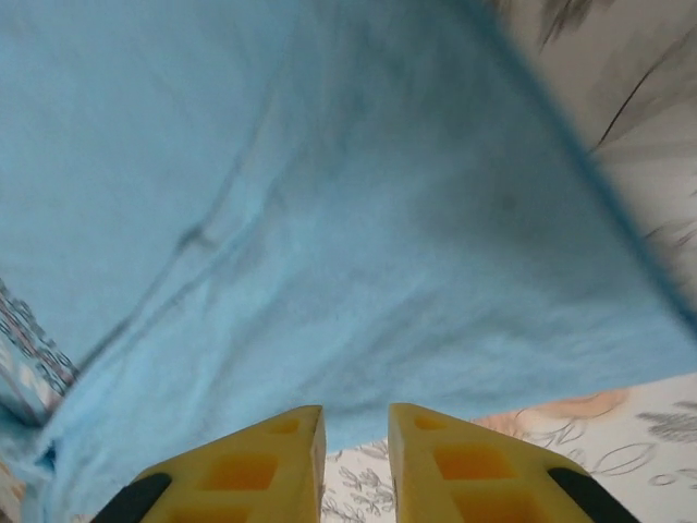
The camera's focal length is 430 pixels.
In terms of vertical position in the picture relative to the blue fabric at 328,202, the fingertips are further down.
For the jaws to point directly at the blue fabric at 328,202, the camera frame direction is up.
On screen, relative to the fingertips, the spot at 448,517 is lower.
